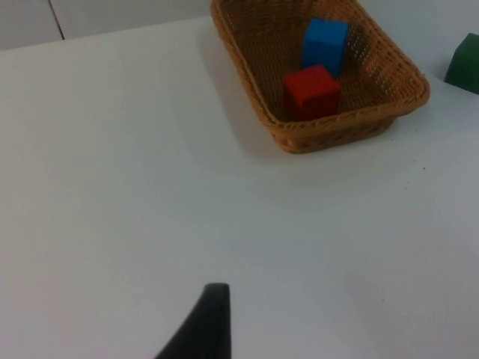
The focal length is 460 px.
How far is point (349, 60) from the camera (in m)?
0.63
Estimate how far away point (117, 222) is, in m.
0.49
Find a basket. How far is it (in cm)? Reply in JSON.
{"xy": [262, 31], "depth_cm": 68.4}
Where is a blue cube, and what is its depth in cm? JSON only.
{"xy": [325, 39], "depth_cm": 58.1}
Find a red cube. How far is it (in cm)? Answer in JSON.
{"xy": [311, 90], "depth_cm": 52.2}
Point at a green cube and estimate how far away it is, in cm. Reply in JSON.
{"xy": [462, 72], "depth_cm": 59.3}
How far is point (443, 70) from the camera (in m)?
0.64
